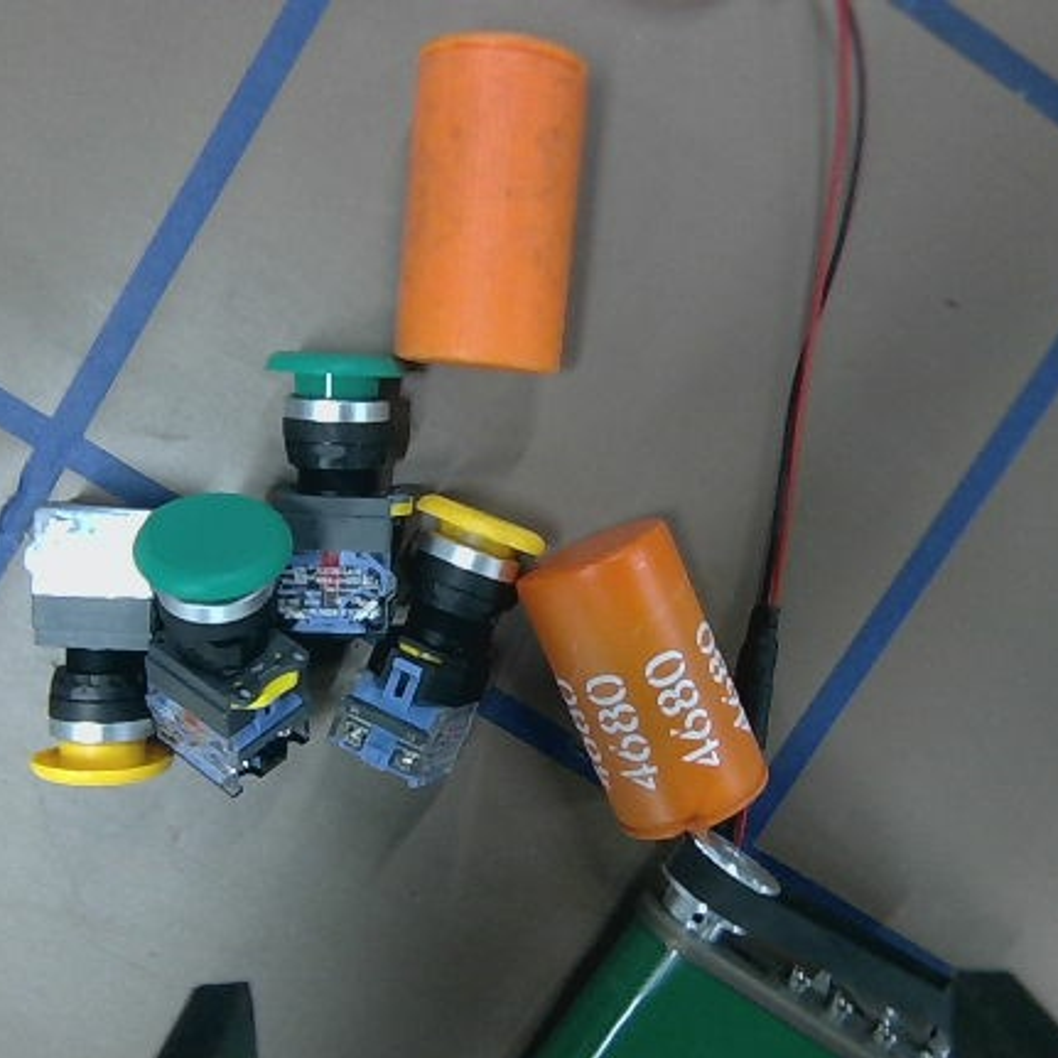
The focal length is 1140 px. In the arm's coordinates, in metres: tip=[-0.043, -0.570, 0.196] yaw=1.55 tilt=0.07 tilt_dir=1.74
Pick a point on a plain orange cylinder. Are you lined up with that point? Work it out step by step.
Plain orange cylinder: at (501, 96)
Spot straight below the gripper: (507, 718)
Gap right in the picture ≈ -0.001 m
Gap up in the picture ≈ 0.168 m
Picture right, in the arm's axes = (cos(yaw), sin(yaw)) = (cos(1.55), sin(1.55)) = (0.021, 1.000)
Picture up, in the arm's axes = (-sin(yaw), cos(yaw)) = (-1.000, 0.021)
Move = gap right × picture right + gap up × picture up = -0.001 × (0.021, 1.000) + 0.168 × (-1.000, 0.021) = (-0.168, 0.003) m
Target = tip + move = (-0.043, -0.570) + (-0.168, 0.003) = (-0.211, -0.567) m
Length of the move = √((-0.168)² + 0.003²) = 0.168 m
Lined up (within 0.02 m)? 0.168 ≥ 0.02, so no
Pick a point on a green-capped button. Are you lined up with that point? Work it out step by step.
Green-capped button: at (207, 551)
Spot straight below the gripper: (507, 718)
Gap right in the picture ≈ -0.076 m
Gap up in the picture ≈ 0.057 m
Picture right, in the arm's axes = (cos(yaw), sin(yaw)) = (cos(1.55), sin(1.55)) = (0.021, 1.000)
Picture up, in the arm's axes = (-sin(yaw), cos(yaw)) = (-1.000, 0.021)
Move = gap right × picture right + gap up × picture up = -0.076 × (0.021, 1.000) + 0.057 × (-1.000, 0.021) = (-0.059, -0.075) m
Target = tip + move = (-0.043, -0.570) + (-0.059, -0.075) = (-0.102, -0.645) m
Length of the move = √((-0.059)² + (-0.075)²) = 0.095 m
Lined up (within 0.02 m)? 0.095 ≥ 0.02, so no
